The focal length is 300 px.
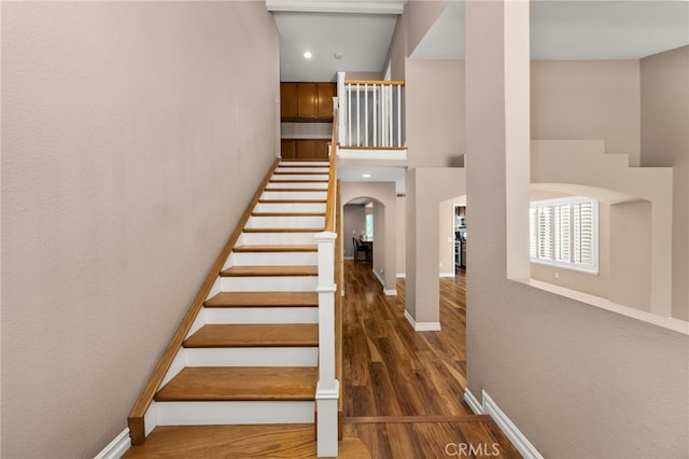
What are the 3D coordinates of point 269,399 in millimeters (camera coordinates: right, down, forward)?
(-422, 956, 1699)

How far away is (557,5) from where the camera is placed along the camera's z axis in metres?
2.82

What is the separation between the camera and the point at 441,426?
1.78 m

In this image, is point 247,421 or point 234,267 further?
point 234,267

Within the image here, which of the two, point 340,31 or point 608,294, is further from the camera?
point 340,31

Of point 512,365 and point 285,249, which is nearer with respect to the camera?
point 512,365

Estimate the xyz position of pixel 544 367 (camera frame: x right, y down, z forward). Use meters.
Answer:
(0.97, 0.67, 1.46)

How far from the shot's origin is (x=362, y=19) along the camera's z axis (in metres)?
5.05

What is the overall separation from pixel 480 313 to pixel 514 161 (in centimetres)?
104

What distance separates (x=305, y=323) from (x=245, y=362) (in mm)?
482

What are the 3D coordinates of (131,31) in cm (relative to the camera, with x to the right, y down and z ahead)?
(-113, -105, 160)

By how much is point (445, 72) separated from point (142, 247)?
14.6ft

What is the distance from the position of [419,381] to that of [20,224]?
9.69 ft

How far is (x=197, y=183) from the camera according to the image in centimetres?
233

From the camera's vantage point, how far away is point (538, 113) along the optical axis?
167 inches

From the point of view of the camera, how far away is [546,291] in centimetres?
145

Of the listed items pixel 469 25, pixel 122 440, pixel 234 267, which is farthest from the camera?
pixel 234 267

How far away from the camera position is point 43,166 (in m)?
1.15

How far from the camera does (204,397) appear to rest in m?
1.70

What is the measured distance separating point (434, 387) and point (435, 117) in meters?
3.56

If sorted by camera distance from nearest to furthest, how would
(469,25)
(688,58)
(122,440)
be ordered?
1. (122,440)
2. (469,25)
3. (688,58)

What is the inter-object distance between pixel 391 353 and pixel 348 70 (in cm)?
624

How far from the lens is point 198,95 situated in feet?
7.70
